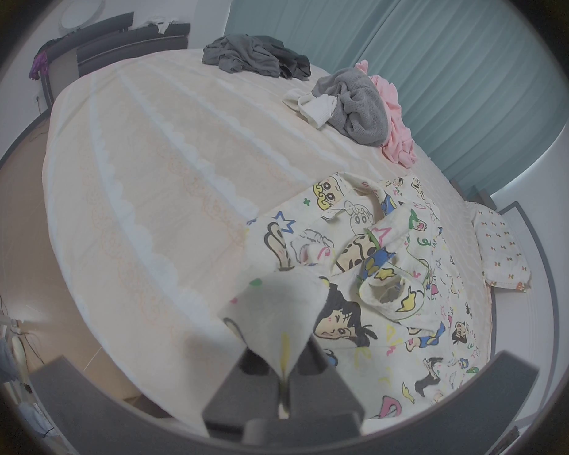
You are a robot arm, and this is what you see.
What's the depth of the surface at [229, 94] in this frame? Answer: approximately 8.4 in
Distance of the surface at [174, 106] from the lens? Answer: approximately 6.2 in
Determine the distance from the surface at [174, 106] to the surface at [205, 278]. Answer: approximately 9.2 in
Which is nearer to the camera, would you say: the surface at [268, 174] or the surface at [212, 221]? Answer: the surface at [212, 221]
